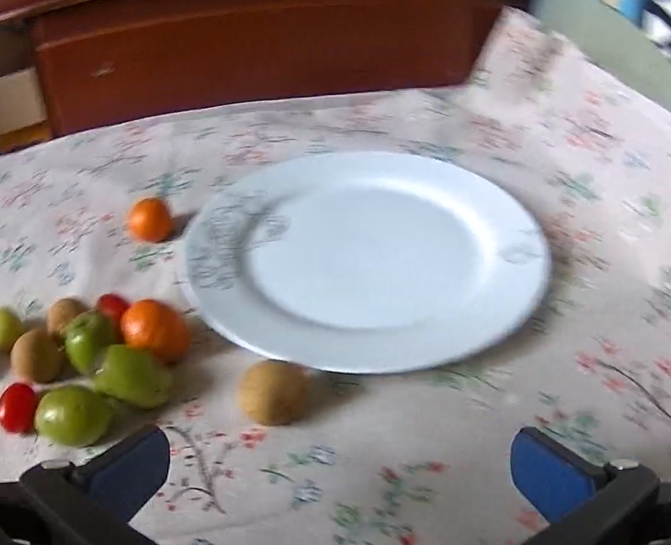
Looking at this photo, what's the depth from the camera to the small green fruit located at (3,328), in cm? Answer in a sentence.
Seen from the camera, the small green fruit located at (3,328) lies at a depth of 24.3 cm.
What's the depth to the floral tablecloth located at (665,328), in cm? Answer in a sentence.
The range from the camera to the floral tablecloth located at (665,328) is 24.6 cm.
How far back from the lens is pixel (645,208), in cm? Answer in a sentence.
The estimated depth of pixel (645,208) from the camera is 29.5 cm.
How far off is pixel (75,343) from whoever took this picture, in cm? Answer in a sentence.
In this image, the depth of pixel (75,343) is roughly 22.2 cm.
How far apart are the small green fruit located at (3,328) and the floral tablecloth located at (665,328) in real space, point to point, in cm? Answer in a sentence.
Between the small green fruit located at (3,328) and the floral tablecloth located at (665,328), the distance is 36.1 cm.
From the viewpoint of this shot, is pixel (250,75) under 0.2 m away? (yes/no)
no
